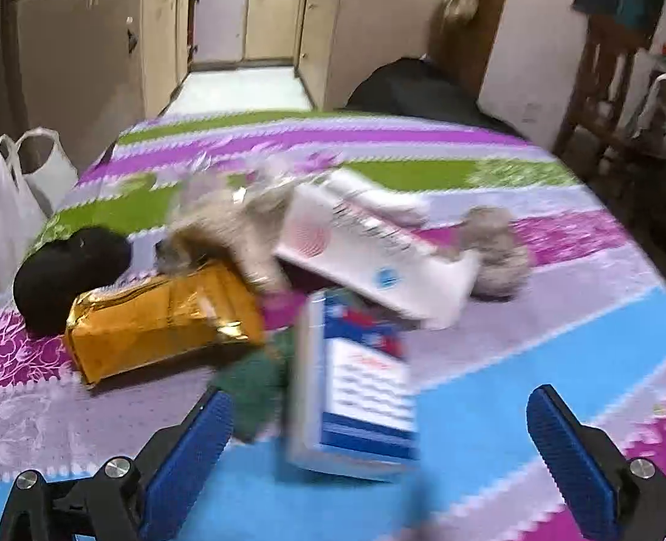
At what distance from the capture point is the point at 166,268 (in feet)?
0.705

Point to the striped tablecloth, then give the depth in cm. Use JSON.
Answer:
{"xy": [504, 476], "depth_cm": 14.5}

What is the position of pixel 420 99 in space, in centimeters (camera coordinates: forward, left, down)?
(118.4, -29.1, -60.2)

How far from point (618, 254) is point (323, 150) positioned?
32.1cm

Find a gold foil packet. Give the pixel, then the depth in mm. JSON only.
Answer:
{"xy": [163, 322], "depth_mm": 159}

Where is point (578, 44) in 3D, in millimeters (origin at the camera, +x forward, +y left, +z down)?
(1182, -1061, -1048)

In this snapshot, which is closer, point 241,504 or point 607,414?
point 241,504

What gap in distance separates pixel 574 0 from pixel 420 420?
70.30 inches

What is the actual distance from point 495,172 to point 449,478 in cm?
33.9

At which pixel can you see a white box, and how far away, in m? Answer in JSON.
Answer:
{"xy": [376, 252], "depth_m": 0.214}

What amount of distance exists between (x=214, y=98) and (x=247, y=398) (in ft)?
7.566

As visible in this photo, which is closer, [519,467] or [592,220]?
[519,467]

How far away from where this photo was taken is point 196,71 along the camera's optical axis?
8.405ft

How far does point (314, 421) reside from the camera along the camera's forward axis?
124mm

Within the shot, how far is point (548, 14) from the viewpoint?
3.537 feet

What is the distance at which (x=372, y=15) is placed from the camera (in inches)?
50.97

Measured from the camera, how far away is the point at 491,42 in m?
1.165

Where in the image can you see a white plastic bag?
[11, 209]

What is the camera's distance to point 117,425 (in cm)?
15.1

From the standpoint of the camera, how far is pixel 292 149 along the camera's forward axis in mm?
368

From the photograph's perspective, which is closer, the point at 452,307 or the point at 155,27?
the point at 452,307
